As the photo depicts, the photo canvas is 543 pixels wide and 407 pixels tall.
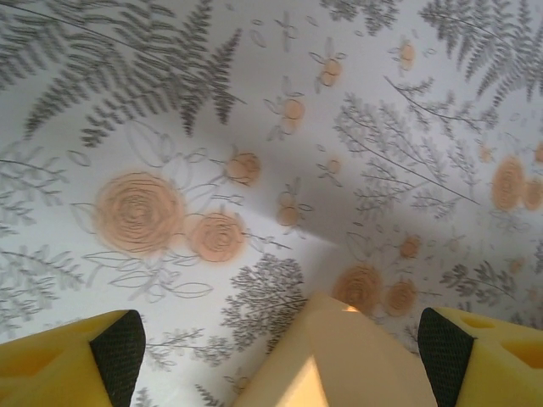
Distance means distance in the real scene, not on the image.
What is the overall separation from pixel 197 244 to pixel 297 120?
0.292 feet

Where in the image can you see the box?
(348,356)

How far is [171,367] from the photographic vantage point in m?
0.176

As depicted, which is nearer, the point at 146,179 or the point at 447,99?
the point at 146,179

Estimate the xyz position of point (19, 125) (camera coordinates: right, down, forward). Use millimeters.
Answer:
(-106, -33, 136)

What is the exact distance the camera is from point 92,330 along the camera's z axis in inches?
3.08

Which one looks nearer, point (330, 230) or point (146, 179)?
point (146, 179)

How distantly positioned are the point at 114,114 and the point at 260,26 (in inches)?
3.47

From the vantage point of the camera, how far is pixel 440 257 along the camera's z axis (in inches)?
10.06

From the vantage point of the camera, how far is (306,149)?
7.66 inches

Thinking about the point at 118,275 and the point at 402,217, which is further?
the point at 402,217

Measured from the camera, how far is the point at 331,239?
8.25 inches

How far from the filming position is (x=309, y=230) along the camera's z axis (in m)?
0.202

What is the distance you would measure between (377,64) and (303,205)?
0.102m

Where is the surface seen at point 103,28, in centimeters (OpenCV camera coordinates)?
(-7.5, -7.8, 14.5)

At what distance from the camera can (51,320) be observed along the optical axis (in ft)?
0.490

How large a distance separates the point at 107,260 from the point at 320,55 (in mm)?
159

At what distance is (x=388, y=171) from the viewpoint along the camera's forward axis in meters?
0.223
